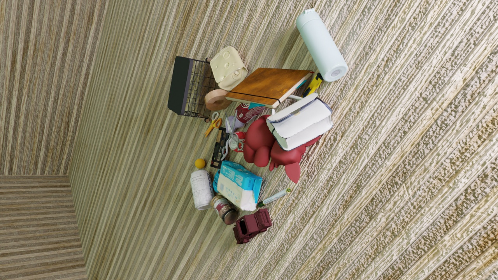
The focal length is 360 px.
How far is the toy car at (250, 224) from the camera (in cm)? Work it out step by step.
Opposite edges: (234, 234), (270, 218)
Real size parallel to the image plane ≈ 12.5 cm
Size in pixels = √((270 − 234)² + (234 − 218)²) = 39 px
Depth = focal length × real size ÷ size in pixels = 360 × 12.5 ÷ 39 = 115.4 cm
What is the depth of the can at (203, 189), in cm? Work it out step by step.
Opposite edges: (198, 170), (205, 209)
Real size parallel to the image plane ≈ 15.1 cm
Size in pixels = √((205 − 198)² + (209 − 170)²) = 40 px
Depth = focal length × real size ÷ size in pixels = 360 × 15.1 ÷ 40 = 135.9 cm
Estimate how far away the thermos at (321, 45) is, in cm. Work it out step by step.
Opposite edges: (303, 11), (339, 78)
Real size parallel to the image plane ≈ 19.7 cm
Size in pixels = √((339 − 303)² + (78 − 11)²) = 76 px
Depth = focal length × real size ÷ size in pixels = 360 × 19.7 ÷ 76 = 93.3 cm
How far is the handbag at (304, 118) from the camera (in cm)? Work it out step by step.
Opposite edges: (274, 136), (329, 107)
Real size parallel to the image plane ≈ 16.2 cm
Size in pixels = √((329 − 274)² + (136 − 107)²) = 62 px
Depth = focal length × real size ÷ size in pixels = 360 × 16.2 ÷ 62 = 94.1 cm
